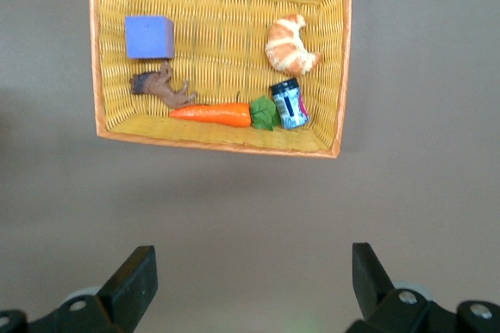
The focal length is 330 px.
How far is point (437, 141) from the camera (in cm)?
60.2
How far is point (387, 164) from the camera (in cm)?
60.7
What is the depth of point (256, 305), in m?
0.64
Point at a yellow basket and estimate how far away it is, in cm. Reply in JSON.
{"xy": [222, 4], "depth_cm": 55.9}
